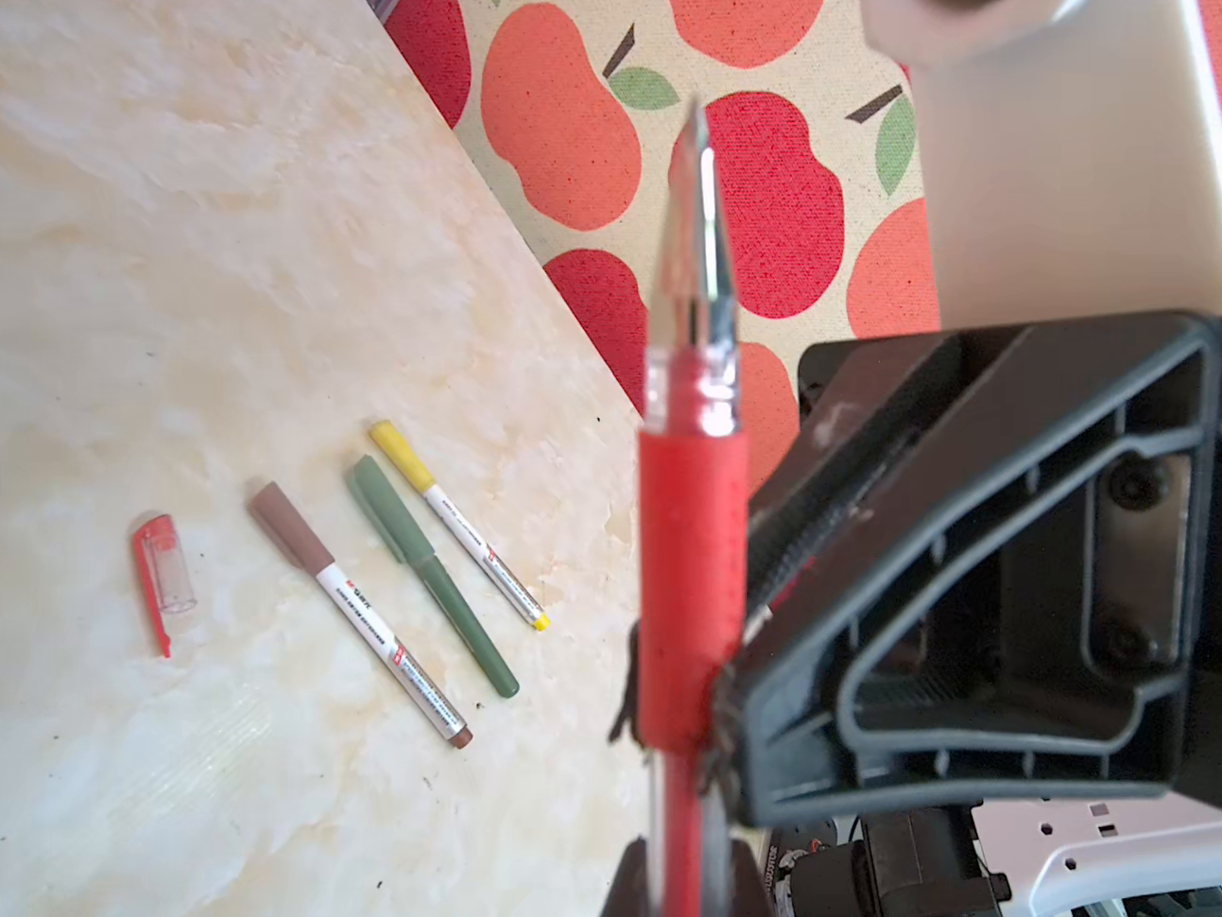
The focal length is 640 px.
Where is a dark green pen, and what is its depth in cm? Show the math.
Location: (372, 489)
Edges: (356, 465), (509, 696)
Span in the image = sqrt((509 - 356)**2 + (696 - 465)**2) = 277 px
Actual span ~ 13.6 cm
Distance = focal length * actual span / span in the image = 640 * 13.6 / 277 = 31.4 cm
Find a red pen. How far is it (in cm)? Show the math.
Location: (694, 445)
Edges: (642, 595), (745, 596)
Span in the image = sqrt((745 - 642)**2 + (596 - 595)**2) = 103 px
Actual span ~ 1.1 cm
Distance = focal length * actual span / span in the image = 640 * 1.1 / 103 = 6.8 cm
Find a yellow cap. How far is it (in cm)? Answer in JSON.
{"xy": [386, 434], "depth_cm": 34.3}
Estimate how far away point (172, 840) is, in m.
0.210
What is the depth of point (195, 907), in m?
0.208
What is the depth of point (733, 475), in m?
0.065
